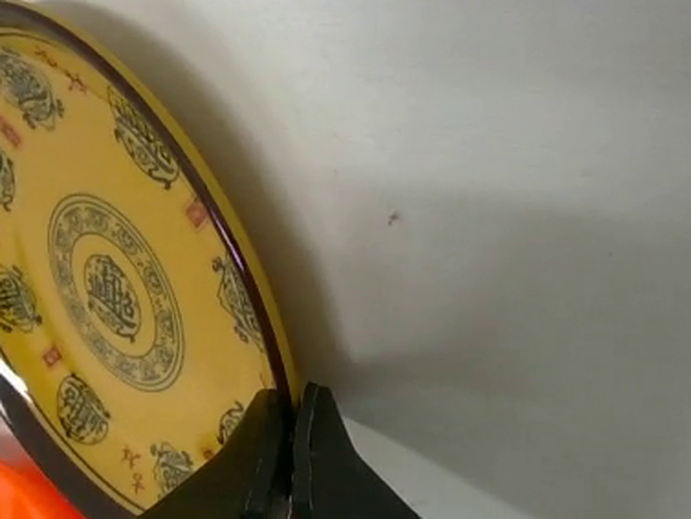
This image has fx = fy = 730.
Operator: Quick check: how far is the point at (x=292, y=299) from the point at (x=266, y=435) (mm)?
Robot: roughly 40mm
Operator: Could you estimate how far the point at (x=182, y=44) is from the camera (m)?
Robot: roughly 0.140m
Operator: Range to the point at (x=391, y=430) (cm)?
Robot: roughly 14.2cm
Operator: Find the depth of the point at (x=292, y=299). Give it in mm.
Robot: roughly 147mm
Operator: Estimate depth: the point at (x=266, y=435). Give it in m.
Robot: roughly 0.112m
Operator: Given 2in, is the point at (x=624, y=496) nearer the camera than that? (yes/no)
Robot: no
